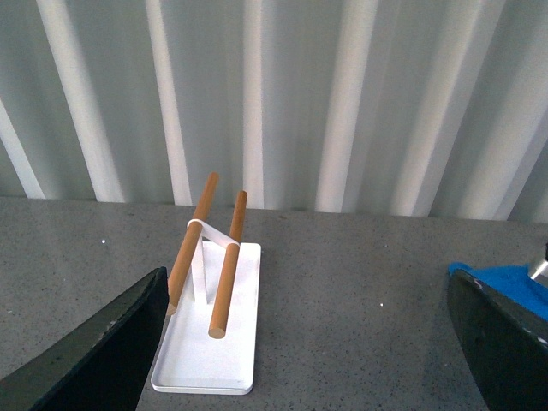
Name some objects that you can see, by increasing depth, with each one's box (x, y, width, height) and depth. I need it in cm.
- brown wooden rod: [208, 191, 39, 148]; 29.3 cm
- brown wooden rod: [167, 172, 52, 143]; 30.2 cm
- white plastic stand: [152, 220, 109, 175]; 39.1 cm

